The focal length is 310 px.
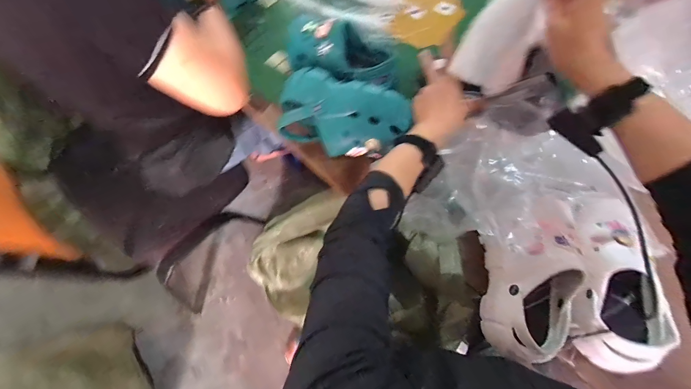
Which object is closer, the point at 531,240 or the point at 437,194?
the point at 531,240

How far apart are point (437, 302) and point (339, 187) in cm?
31.6

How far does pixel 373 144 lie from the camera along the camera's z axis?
1.683 ft

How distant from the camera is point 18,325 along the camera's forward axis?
44.51 inches

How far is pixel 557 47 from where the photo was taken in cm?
35.9

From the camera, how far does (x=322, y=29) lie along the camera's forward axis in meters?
0.60

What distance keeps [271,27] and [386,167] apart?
1.861 feet

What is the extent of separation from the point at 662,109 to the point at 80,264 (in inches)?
36.07

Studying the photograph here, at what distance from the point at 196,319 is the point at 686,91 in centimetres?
141.2

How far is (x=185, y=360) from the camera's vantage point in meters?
1.01

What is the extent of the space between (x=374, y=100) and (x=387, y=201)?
20.9 cm

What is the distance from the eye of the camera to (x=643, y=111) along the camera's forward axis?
32.1 centimetres

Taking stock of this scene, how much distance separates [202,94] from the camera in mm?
530

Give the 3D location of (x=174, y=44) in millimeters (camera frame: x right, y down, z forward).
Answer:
(-263, -231, 475)

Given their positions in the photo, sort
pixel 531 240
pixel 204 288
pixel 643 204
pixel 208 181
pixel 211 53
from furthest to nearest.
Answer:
pixel 204 288 → pixel 208 181 → pixel 211 53 → pixel 531 240 → pixel 643 204

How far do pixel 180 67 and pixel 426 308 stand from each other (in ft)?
2.08

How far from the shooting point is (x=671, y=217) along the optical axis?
1.082 feet

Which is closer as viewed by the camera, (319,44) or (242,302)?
(319,44)

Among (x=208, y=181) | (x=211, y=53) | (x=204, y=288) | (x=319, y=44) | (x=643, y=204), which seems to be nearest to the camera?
(x=643, y=204)

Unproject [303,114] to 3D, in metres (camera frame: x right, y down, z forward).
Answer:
(-0.073, -0.140, 0.537)

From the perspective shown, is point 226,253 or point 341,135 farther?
point 226,253

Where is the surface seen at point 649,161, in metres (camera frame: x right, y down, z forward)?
(0.334, -0.036, 0.338)

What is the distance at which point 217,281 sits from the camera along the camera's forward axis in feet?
3.67
